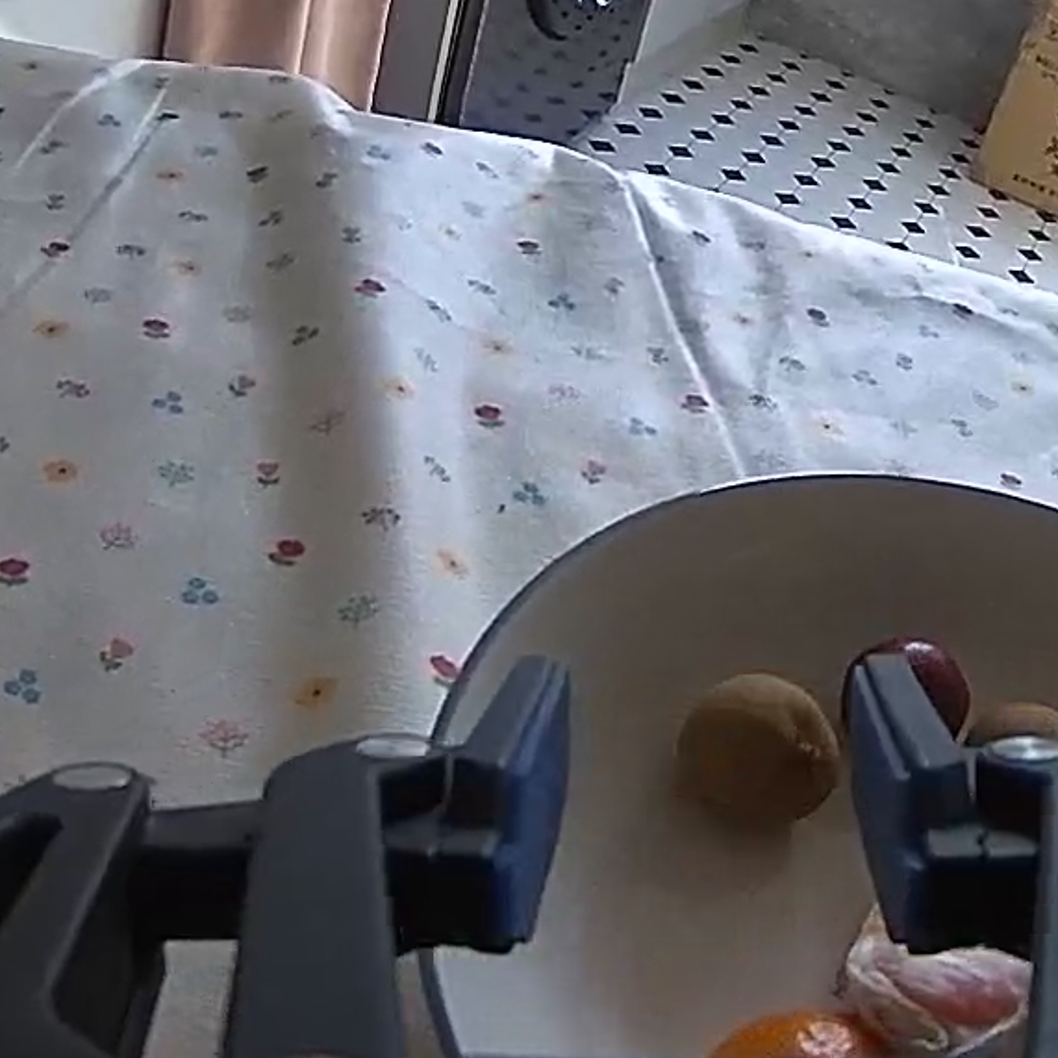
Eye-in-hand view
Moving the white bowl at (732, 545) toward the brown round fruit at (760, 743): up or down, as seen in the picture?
Down
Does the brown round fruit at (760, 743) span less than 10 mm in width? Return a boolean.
False
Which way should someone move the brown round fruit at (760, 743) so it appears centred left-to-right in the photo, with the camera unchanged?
Left
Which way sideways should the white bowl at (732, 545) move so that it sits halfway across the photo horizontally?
Left
